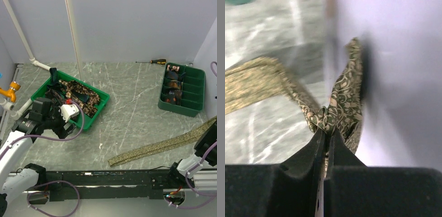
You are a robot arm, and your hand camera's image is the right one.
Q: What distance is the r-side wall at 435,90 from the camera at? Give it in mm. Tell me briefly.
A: It's roughly 96 mm from the lens.
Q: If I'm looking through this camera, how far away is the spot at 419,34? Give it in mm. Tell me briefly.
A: Somewhere near 102 mm.
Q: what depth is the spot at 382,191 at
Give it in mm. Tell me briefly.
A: About 30 mm.
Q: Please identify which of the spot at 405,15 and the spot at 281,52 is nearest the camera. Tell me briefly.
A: Pretty sure it's the spot at 405,15.
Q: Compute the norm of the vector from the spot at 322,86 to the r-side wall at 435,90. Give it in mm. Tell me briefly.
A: It comes to 219 mm.
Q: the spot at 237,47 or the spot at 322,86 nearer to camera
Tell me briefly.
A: The spot at 237,47, it seems.
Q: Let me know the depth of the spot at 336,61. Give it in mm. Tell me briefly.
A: That's 281 mm.
